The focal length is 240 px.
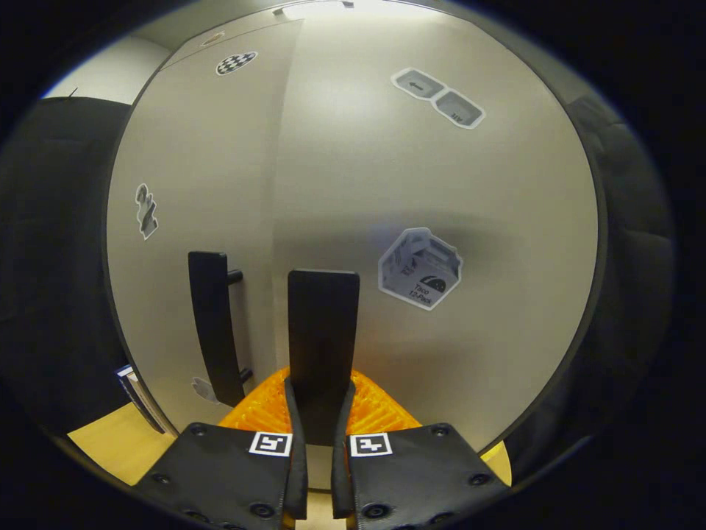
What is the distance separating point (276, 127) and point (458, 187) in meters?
0.121

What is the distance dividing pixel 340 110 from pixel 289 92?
4.2cm

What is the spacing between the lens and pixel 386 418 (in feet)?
0.255

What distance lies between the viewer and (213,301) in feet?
0.410

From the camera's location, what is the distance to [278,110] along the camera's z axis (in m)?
0.124

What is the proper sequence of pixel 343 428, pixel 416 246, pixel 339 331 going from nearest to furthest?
pixel 343 428, pixel 339 331, pixel 416 246

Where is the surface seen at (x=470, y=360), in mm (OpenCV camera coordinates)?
(77, 67, 127)

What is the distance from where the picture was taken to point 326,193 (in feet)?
0.395

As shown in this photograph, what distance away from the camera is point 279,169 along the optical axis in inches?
4.84

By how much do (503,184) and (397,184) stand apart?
2.47 inches

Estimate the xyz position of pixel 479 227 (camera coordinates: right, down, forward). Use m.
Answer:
(0.069, -0.023, 0.114)

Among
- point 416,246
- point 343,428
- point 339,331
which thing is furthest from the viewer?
point 416,246

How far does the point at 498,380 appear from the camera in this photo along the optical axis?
12.7 cm

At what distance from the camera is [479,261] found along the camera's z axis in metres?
0.117

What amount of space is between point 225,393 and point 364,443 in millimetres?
143

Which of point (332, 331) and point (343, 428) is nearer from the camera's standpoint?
point (343, 428)

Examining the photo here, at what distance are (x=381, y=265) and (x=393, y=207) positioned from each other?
0.113 ft

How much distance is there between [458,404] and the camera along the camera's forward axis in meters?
0.133

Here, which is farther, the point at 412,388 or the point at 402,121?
the point at 412,388

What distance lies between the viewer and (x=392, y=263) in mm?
122

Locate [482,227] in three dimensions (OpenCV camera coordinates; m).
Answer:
(0.071, -0.023, 0.113)

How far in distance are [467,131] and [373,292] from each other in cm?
12.0

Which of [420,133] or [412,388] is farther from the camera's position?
[412,388]
